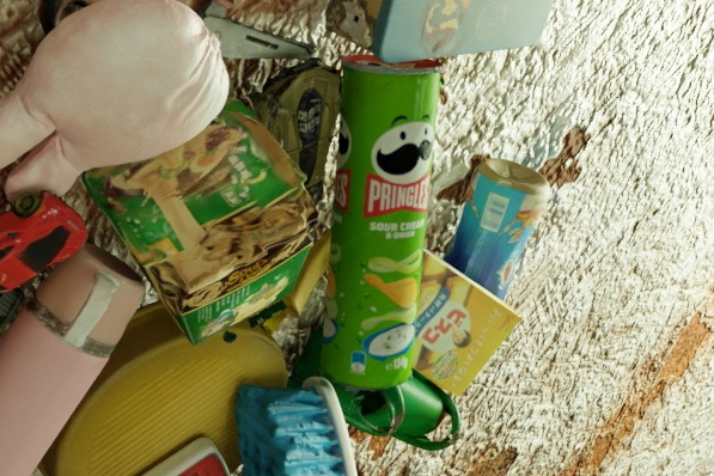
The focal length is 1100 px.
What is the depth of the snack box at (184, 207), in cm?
71.0
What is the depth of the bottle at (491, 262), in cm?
95.9
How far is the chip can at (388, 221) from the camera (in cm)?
78.6
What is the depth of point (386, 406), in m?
0.870
